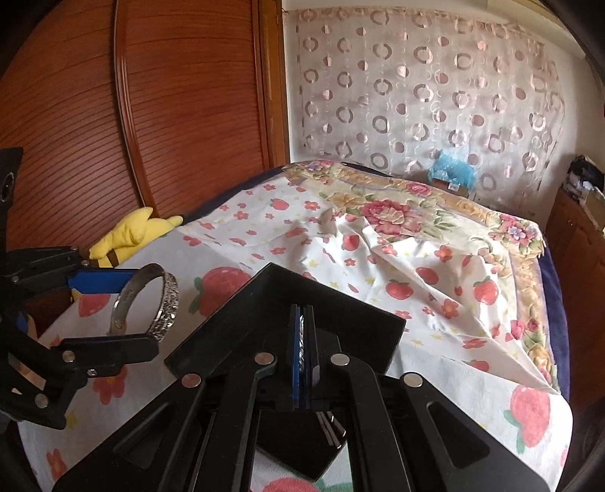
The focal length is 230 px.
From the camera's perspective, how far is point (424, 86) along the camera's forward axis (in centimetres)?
119.2

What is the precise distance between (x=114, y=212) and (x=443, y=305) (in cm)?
108.3

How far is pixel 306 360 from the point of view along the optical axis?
0.082m

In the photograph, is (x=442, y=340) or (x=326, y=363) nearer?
(x=326, y=363)

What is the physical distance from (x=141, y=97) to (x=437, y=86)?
5.882 ft

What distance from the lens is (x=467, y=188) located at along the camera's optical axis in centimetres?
132.4

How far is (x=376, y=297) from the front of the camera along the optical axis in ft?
1.878

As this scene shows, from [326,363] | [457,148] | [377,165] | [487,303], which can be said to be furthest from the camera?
[377,165]

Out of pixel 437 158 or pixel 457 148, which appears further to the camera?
pixel 437 158

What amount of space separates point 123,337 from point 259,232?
0.667 m

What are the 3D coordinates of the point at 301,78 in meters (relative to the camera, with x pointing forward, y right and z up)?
(1.636, 0.003, 1.568)

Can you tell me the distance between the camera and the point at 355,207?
0.952 m

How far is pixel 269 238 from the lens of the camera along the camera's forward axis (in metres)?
0.712

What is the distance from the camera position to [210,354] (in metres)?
0.171

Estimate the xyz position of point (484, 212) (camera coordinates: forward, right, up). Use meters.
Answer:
(0.865, 0.892, 0.210)

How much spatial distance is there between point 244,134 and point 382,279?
0.922 metres

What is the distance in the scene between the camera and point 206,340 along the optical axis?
16.4cm

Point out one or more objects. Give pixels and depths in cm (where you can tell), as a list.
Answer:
- black box [359,322]: 17.2 cm
- wooden wardrobe [75,114]
- rumpled strawberry sheet [416,265]: 66.1 cm
